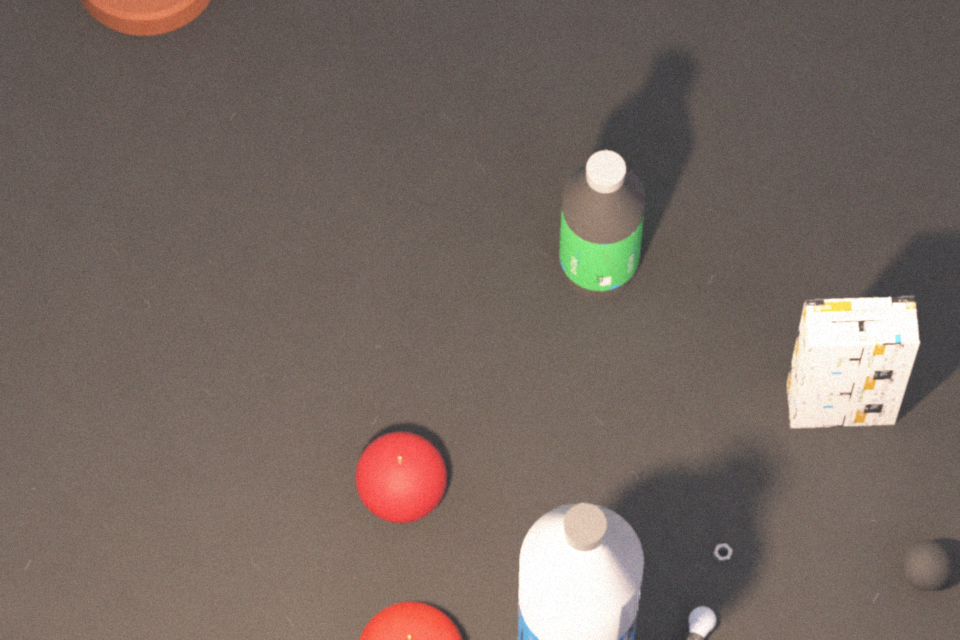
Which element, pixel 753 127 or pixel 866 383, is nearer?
pixel 866 383

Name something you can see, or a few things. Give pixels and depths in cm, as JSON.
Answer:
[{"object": "bottle", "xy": [579, 576], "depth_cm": 232.4}]

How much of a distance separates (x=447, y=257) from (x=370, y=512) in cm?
22.9

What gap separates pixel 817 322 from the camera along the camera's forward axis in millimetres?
2508

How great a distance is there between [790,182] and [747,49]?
12.7cm

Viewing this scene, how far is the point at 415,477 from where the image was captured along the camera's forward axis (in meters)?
2.573

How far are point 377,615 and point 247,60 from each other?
0.522m

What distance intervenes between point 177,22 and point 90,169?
0.147 meters

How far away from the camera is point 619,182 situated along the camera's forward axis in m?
2.551

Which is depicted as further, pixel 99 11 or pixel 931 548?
pixel 99 11

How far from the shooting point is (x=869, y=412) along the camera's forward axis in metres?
2.630

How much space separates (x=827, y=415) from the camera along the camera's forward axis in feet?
8.639

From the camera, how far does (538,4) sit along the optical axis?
9.212 ft

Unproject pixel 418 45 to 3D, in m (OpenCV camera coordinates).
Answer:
(-0.052, -0.230, 2.793)

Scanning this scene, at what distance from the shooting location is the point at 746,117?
2.765m

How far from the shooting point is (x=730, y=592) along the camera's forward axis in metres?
2.602

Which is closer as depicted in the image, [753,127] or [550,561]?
[550,561]

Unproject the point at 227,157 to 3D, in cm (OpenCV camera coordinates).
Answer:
(-20.9, -13.4, 275.2)
